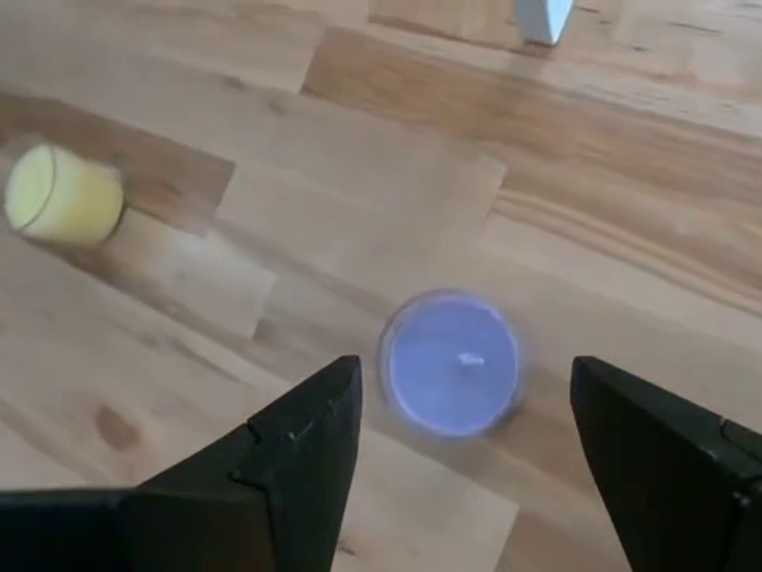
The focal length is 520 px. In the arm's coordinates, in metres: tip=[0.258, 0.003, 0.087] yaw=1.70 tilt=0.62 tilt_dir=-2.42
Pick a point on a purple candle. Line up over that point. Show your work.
Purple candle: pixel (451, 364)
Where the gripper would land: (549, 370)
Gap right in the picture ≈ -0.028 m
Gap up in the picture ≈ 0.003 m
Picture right, in the arm's axes = (cos(yaw), sin(yaw)) = (cos(1.70), sin(1.70)) = (-0.129, 0.992)
Picture up, in the arm's axes = (-sin(yaw), cos(yaw)) = (-0.992, -0.129)
Move = gap right · picture right + gap up · picture up = -0.028 · (-0.129, 0.992) + 0.003 · (-0.992, -0.129) = (0.001, -0.028) m
Target = tip + move = (0.258, 0.003) + (0.001, -0.028) = (0.259, -0.025) m
Distance to move = √(0.001² + (-0.028)²) = 0.028 m
Lined up already (within 0.02 m)? 0.028 ≥ 0.02, so no
